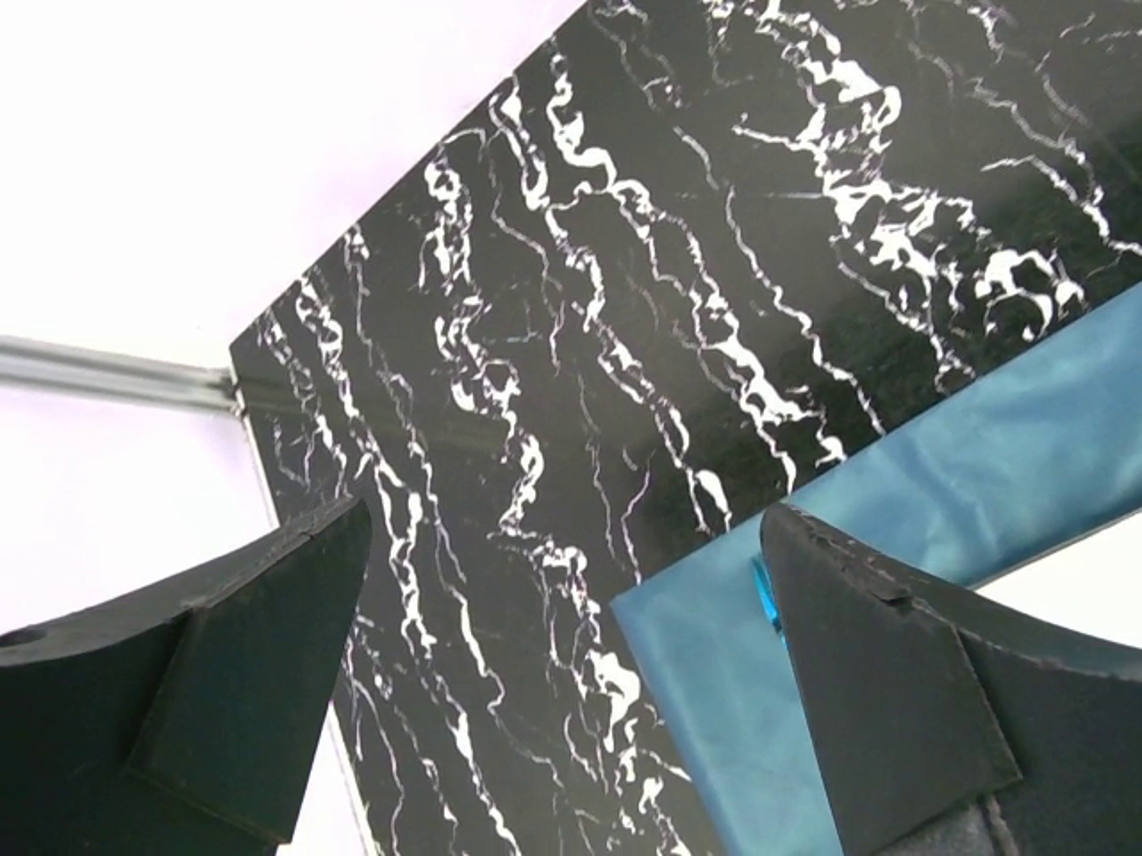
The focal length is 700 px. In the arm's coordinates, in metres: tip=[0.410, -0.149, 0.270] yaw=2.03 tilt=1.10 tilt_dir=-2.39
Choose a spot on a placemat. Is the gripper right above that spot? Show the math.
Placemat: pixel (964, 462)
Going straight down, the gripper lands at: (805, 537)
Offset right in the image ≈ 0.078 m
Offset up in the image ≈ 0.035 m
Image right, in the arm's axes = (cos(yaw), sin(yaw)) = (cos(2.03), sin(2.03)) = (-0.443, 0.896)
Image up, in the arm's axes = (-sin(yaw), cos(yaw)) = (-0.896, -0.443)
Move = offset right × image right + offset up × image up = 0.078 × (-0.443, 0.896) + 0.035 × (-0.896, -0.443) = (-0.066, 0.054) m
Target = tip + move = (0.410, -0.149) + (-0.066, 0.054) = (0.344, -0.095) m
Length of the move = √((-0.066)² + 0.054²) = 0.085 m
Lined up (within 0.02 m)? 0.085 ≥ 0.02, so no
